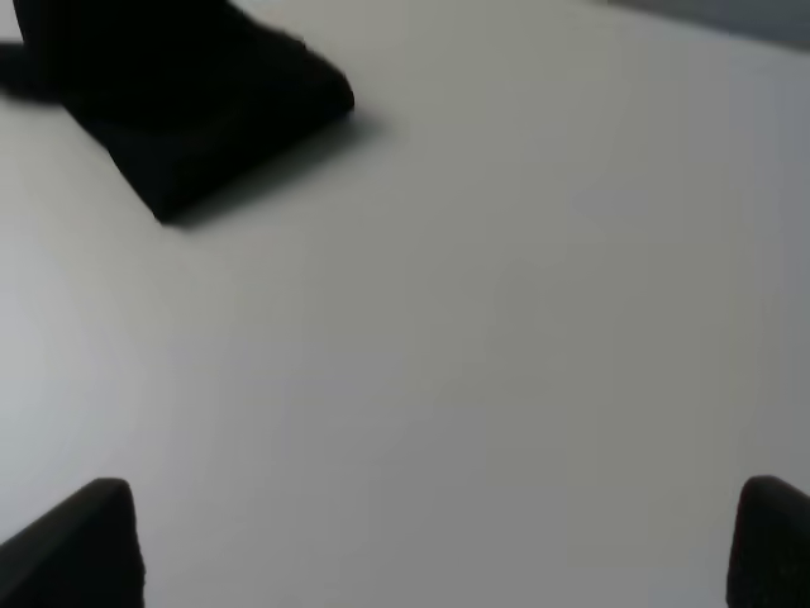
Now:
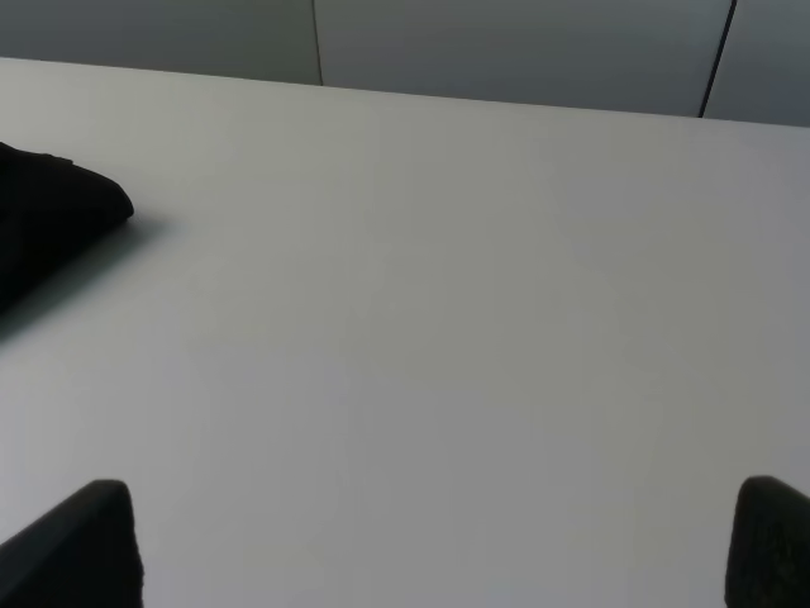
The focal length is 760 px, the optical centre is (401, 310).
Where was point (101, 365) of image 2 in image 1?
[300, 257]
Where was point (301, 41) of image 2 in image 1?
out of view
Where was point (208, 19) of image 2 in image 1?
out of view
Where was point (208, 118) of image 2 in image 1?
[443, 16]
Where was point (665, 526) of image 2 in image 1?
out of view
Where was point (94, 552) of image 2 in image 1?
on the gripper
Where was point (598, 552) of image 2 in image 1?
hidden
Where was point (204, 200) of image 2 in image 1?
[424, 105]
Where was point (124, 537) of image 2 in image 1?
on the gripper
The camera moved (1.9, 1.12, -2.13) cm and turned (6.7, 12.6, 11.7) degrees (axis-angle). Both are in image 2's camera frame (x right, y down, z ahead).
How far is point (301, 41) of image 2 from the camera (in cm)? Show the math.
Match in image 1: out of view, so can't triangulate
Depth ≈ 79.7 cm
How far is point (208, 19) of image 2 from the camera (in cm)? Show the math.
Match in image 1: out of view, so can't triangulate
Depth ≈ 80.2 cm
